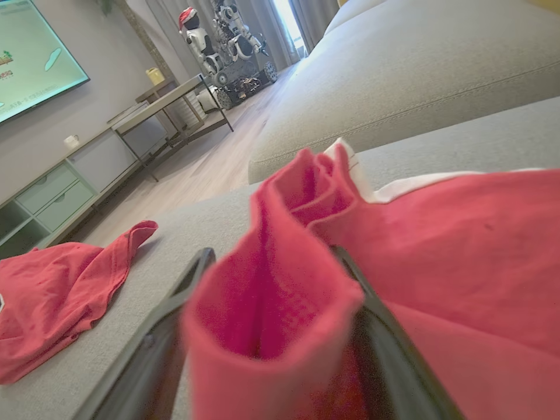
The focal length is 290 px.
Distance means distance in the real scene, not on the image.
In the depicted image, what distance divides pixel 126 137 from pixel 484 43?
2456 mm

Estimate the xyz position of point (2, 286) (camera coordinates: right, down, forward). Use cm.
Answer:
(-30.8, 8.3, 29.0)

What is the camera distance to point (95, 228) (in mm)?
2032

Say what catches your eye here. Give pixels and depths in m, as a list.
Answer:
- shorts (476, 245): 0.124 m

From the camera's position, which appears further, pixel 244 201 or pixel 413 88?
pixel 413 88

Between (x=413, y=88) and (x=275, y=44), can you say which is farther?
(x=275, y=44)

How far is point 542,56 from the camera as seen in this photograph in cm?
37.4

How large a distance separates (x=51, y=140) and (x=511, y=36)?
2.761 m

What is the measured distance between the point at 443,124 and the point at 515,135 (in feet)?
0.731

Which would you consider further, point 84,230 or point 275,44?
point 275,44

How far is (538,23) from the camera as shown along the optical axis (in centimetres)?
43.8

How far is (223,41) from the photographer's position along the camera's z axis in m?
3.196

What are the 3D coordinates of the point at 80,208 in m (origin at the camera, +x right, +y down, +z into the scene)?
(-1.415, -0.013, 1.969)

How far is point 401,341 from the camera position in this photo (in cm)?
6.7

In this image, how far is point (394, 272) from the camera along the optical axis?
0.416ft

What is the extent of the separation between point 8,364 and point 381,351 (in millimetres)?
363

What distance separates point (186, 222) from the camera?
0.363m

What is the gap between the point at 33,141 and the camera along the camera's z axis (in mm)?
2059
